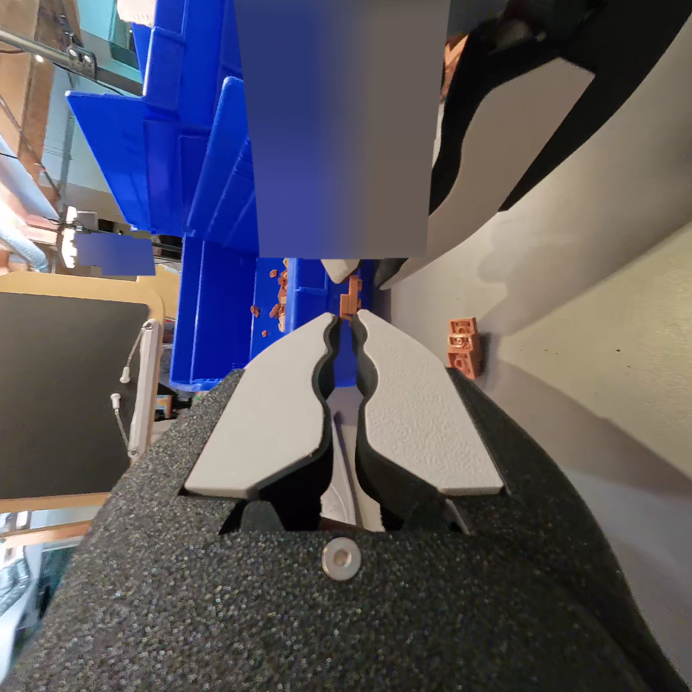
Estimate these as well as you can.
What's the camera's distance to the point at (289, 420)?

Close to 3.1 in.

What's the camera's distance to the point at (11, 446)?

Close to 17.8 in.

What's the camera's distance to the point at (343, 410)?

Close to 11.6 in.

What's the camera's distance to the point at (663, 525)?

Close to 4.3 in.

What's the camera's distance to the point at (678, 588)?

Close to 4.2 in.

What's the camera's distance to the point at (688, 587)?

Close to 4.1 in.

